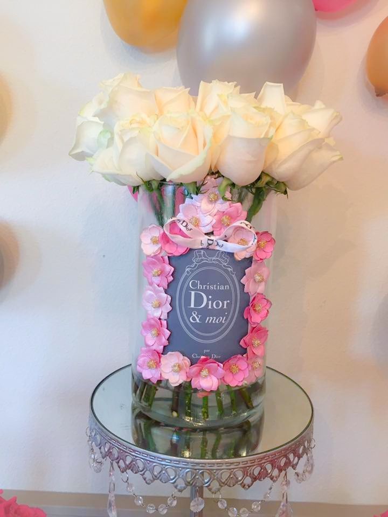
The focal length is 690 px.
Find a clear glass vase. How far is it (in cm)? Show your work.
Position in the image: (186, 318)
Edges: (184, 187), (199, 428)
Span in pixels = sqrt((199 - 184)^2 + (428 - 187)^2) = 241 px
True span ≈ 25.3 cm
Depth = focal length * true span / span in pixels = 690 * 25.3 / 241 = 72.4 cm
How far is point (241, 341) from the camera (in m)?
0.728
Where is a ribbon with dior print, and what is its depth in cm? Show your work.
Position in the image: (210, 239)
Edges: (164, 231), (256, 240)
Span in pixels = sqrt((256 - 164)^2 + (240 - 231)^2) = 92 px
True span ≈ 9.3 cm
Depth = focal length * true span / span in pixels = 690 * 9.3 / 92 = 69.8 cm
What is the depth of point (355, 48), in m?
0.906
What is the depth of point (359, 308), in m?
0.957
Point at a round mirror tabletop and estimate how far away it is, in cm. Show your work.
Position in the image: (203, 444)
Edges: (90, 425), (311, 428)
Span in pixels = sqrt((311 - 90)^2 + (428 - 425)^2) = 221 px
True span ≈ 23.4 cm
Depth = focal length * true span / span in pixels = 690 * 23.4 / 221 = 73.1 cm
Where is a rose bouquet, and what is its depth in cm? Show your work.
Position in the image: (202, 230)
Edges: (202, 424), (205, 84)
Span in pixels = sqrt((205 - 202)^2 + (424 - 84)^2) = 340 px
True span ≈ 34.8 cm
Depth = focal length * true span / span in pixels = 690 * 34.8 / 340 = 70.6 cm
